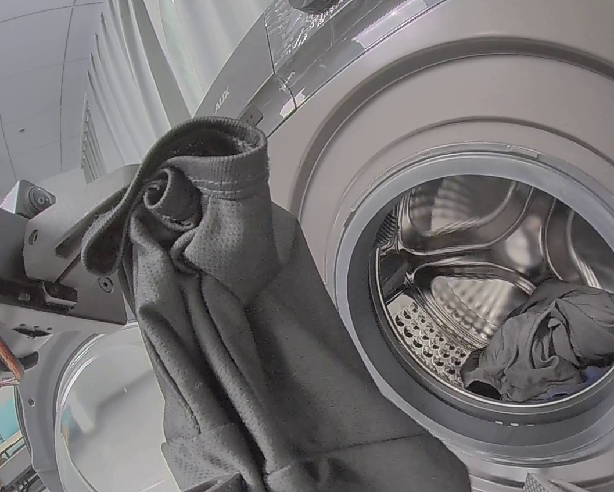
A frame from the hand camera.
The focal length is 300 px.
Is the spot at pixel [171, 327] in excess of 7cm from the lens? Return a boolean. True
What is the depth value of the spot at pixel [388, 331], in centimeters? About 37.9cm.
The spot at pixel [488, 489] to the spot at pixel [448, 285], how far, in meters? It's about 0.387m.
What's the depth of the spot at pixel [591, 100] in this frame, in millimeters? Looks like 126mm.
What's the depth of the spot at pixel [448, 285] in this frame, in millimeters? It's roughly 555mm from the lens.
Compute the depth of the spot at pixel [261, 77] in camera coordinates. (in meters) The depth is 0.299m.
